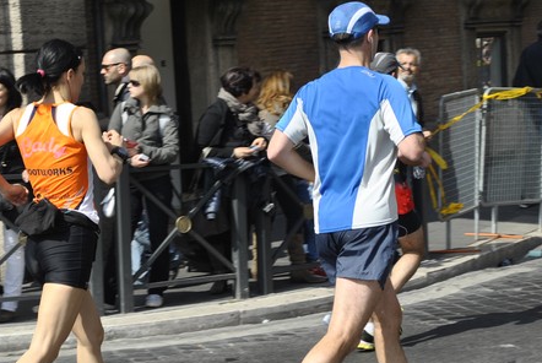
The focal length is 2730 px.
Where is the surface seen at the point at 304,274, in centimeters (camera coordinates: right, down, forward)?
(26, 72, 2111)

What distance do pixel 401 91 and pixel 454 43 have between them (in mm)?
28722

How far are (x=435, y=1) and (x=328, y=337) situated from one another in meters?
27.6

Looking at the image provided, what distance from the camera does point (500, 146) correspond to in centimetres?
2448

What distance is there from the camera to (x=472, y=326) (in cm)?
1764

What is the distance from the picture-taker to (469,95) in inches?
928

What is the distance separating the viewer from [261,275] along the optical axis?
20109mm

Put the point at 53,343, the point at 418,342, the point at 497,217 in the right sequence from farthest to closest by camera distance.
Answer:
1. the point at 497,217
2. the point at 418,342
3. the point at 53,343

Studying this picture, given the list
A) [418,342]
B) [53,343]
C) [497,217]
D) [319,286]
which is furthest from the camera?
[497,217]

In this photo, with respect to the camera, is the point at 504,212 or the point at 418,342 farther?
the point at 504,212

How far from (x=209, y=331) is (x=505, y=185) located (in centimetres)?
686

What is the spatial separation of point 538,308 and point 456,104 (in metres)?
4.80

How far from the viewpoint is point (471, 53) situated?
4044cm

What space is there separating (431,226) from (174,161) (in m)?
8.49

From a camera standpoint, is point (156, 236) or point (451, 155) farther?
point (451, 155)

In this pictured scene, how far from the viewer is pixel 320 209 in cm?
1143

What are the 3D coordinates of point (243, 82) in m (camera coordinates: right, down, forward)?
(-0.20, -0.71, 19.73)

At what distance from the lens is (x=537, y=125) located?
82.4ft

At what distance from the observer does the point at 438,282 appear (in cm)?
2159

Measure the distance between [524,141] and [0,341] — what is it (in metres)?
8.73

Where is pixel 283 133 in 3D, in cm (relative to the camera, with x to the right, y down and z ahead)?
(5, -21, 1159)

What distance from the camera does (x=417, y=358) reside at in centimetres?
1587

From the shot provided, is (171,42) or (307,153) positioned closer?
(307,153)
